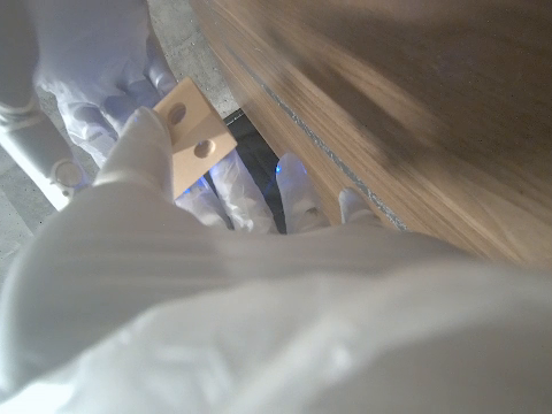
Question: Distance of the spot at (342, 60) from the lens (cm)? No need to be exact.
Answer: about 19 centimeters

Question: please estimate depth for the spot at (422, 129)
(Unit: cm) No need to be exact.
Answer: about 16 centimeters

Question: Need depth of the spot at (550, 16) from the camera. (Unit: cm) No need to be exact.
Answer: about 8 centimeters

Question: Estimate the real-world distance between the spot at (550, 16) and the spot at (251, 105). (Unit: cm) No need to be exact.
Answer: about 57 centimeters

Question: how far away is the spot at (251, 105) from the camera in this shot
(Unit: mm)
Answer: about 608 millimeters

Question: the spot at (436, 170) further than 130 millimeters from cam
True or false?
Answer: true

